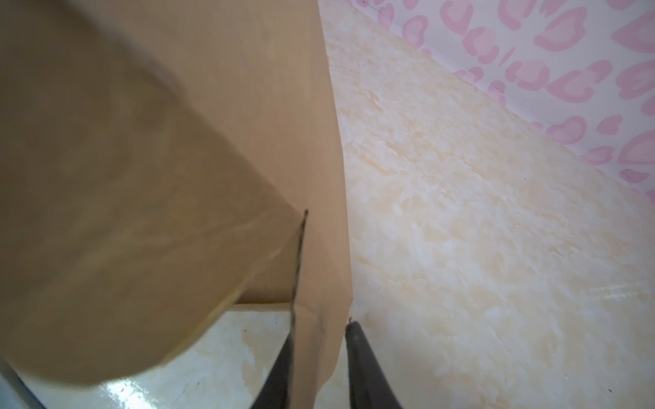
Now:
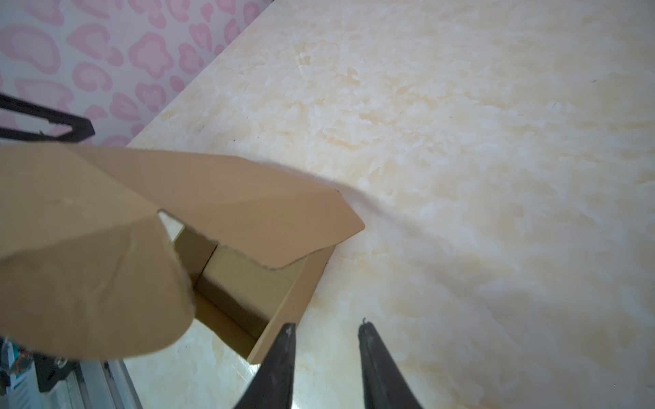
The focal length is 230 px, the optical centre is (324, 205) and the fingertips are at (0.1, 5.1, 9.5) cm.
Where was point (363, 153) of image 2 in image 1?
[393, 181]
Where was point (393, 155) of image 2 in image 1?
[418, 191]
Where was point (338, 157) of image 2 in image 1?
[371, 176]
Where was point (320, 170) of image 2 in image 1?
[355, 185]
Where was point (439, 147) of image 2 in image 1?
[449, 194]
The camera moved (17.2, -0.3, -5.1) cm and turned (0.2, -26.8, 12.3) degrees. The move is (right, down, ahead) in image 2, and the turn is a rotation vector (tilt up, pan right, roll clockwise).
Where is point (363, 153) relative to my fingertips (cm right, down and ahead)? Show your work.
Same point in image 1: (393, 181)
Lens distortion: small
With the camera's turn undone = (393, 181) rotated by (-0.2, 26.8, -12.3) degrees = (531, 142)
Shift in x = 531 - 363 = 168 px
Pixels from centre = 531 - 324 = 207 px
Depth = (focal length * move right - pixels from centre * move ahead) / shift = (230 * 17.2 - 207 * (-5.1)) / 168 = (3956 - (-1055.7)) / 168 = 5011.7 / 168 = 29.8 cm
Right of the camera ≈ 5.0 cm
Down from the camera ≈ -6.3 cm
From the fingertips = (right, down, depth) - fingertips = (5.0, -6.3, 29.8) - (0.1, 5.1, 9.5) = (4.9, -11.4, 20.3) cm
Between the fingers? no
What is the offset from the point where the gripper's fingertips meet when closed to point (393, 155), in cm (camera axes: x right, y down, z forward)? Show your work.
Same point in image 1: (418, 191)
Lens distortion: small
With the camera's turn undone = (418, 191) rotated by (-0.2, 26.8, -12.3) degrees = (579, 144)
Shift in x = 579 - 393 = 186 px
Pixels from centre = 579 - 324 = 255 px
Depth = (focal length * move right - pixels from centre * move ahead) / shift = (230 * 17.2 - 255 * (-5.1)) / 186 = (3956 - (-1300.5)) / 186 = 5256.5 / 186 = 28.3 cm
Right of the camera ≈ 8.5 cm
Down from the camera ≈ -5.7 cm
From the fingertips = (right, down, depth) - fingertips = (8.5, -5.7, 28.3) - (0.1, 5.1, 9.5) = (8.4, -10.8, 18.8) cm
Between the fingers? no
